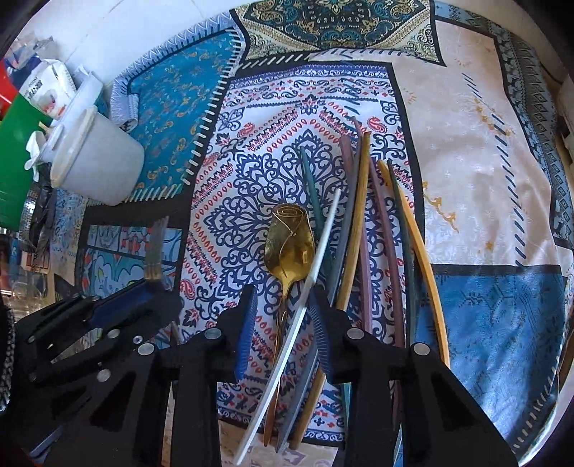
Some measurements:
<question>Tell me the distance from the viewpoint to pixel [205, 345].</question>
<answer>7 cm.</answer>
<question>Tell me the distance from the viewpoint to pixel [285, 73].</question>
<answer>18 cm.</answer>
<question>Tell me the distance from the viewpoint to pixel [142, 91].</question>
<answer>26 cm.</answer>
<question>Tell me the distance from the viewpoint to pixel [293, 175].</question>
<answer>15 cm.</answer>
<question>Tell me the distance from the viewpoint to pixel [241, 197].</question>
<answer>16 cm.</answer>
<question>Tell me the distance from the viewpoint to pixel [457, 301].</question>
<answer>10 cm.</answer>
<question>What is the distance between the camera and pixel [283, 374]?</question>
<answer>13 cm.</answer>
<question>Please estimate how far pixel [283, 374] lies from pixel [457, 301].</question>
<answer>12 cm.</answer>
